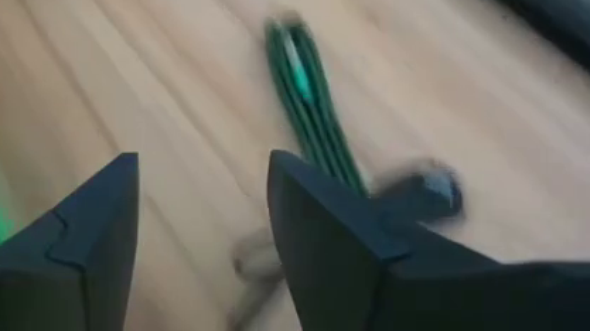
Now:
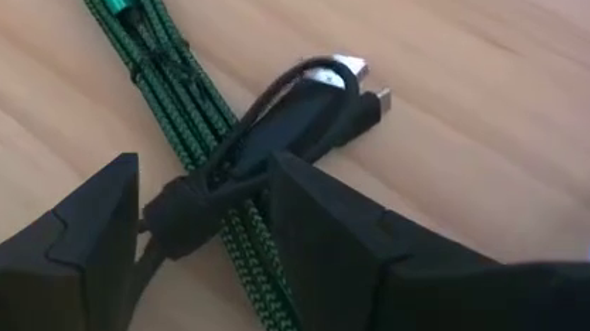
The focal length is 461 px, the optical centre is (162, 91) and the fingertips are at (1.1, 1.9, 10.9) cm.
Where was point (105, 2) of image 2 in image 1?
[297, 88]
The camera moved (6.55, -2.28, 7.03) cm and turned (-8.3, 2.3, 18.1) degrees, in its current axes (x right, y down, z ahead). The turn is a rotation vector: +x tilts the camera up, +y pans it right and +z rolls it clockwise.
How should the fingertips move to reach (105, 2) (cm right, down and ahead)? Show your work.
Match in image 1: (297, 88)
Lens distortion: small
Corrected for the turn = (297, 88) rotated by (8.3, -2.3, -18.1) degrees = (261, -17)
Shift in x = 261 - 105 = 156 px
Pixels from centre = 261 - 162 = 99 px
Depth = (focal length × move right - pixels from centre × move ahead) / shift = (461 × 6.55 - 99 × 7.03) / 156 = (3019.55 - 695.97) / 156 = 2323.58 / 156 = 14.9 cm
Right of the camera = (x - centre x) × depth / focal length = (105 - 162) × 14.9 / 461 = -1.8 cm
Down from the camera = (y - centre y) × depth / focal length = (2 - 91) × 14.9 / 461 = -2.9 cm
Offset = (right, down, depth) - fingertips = (-1.8, -2.9, 14.9) - (1.1, 1.9, 10.9) = (-2.9, -4.8, 4.0) cm
Would the fingertips close on that exact spot? no
